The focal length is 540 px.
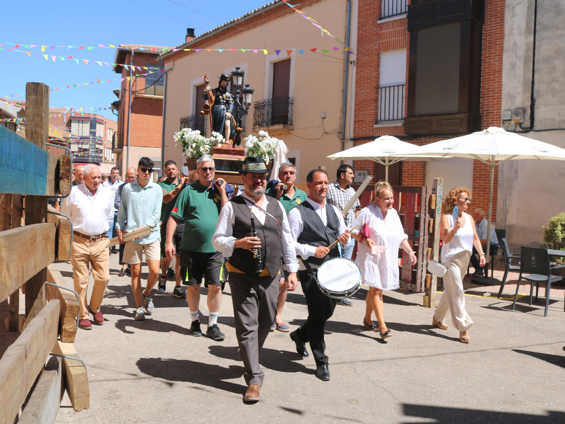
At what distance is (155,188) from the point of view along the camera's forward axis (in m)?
7.40

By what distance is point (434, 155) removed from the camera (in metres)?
11.0

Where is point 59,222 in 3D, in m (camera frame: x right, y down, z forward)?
(-1.33, 0.06, 3.29)

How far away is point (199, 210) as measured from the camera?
6.33 meters

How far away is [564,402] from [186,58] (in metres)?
26.3

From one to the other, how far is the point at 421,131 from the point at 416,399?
1208 cm

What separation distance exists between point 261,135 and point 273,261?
6365mm

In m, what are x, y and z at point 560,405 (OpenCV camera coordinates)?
(2.27, 1.58, 4.40)

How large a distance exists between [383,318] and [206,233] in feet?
7.35

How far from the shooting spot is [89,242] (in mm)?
6497

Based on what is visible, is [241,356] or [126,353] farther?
[126,353]

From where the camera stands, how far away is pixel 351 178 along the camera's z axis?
8.49 metres

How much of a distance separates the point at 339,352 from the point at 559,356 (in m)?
2.38

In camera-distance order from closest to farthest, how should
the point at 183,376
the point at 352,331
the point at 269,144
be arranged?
1. the point at 183,376
2. the point at 352,331
3. the point at 269,144

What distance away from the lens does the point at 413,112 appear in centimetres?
1583

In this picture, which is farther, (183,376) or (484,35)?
(484,35)

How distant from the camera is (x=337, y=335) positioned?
21.1 feet

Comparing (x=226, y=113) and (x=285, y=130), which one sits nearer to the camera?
(x=226, y=113)

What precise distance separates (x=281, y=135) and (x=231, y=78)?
358 inches

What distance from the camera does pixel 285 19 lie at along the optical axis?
2061 centimetres

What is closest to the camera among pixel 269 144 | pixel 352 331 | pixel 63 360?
pixel 63 360

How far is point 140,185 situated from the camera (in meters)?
7.32

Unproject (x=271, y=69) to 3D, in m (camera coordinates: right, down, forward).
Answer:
(-0.42, -5.68, 21.75)
